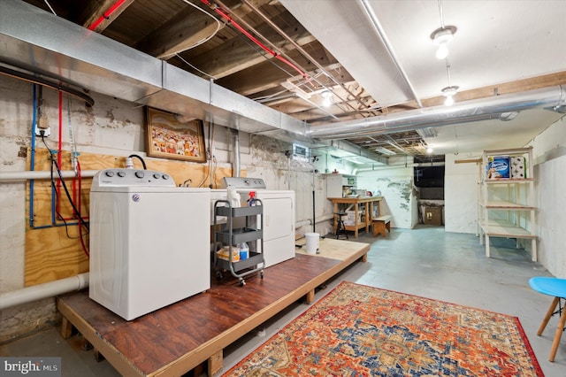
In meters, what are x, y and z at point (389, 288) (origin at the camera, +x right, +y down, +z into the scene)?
(1.28, 1.21, 3.03)

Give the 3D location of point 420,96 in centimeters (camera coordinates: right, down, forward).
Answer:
(163, -109, 300)

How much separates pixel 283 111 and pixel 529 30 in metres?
2.90

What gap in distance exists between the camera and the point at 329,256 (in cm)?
362

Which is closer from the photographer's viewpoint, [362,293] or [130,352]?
[130,352]

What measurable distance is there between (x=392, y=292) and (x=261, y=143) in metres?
3.02

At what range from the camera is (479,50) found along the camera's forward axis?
200 cm

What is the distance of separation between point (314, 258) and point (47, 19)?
3336mm

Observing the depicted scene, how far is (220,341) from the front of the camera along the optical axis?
1.61 m

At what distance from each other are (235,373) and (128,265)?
3.34ft

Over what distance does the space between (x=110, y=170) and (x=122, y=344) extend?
1.36m

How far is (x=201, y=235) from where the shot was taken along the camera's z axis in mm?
2232

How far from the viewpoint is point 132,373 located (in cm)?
133

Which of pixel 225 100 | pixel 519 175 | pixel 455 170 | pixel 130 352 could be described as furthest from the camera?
pixel 455 170

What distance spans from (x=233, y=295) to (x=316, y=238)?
1.80 metres

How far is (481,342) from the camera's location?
6.39ft

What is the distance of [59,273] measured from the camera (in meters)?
2.18

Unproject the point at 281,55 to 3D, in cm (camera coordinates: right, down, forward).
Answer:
(-1, -118, 223)

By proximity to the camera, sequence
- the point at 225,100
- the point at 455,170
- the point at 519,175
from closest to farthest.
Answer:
1. the point at 225,100
2. the point at 519,175
3. the point at 455,170

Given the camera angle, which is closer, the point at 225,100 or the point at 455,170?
the point at 225,100

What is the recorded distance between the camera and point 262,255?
272cm

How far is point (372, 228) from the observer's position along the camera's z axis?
7.11 m

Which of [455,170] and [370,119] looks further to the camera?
[455,170]
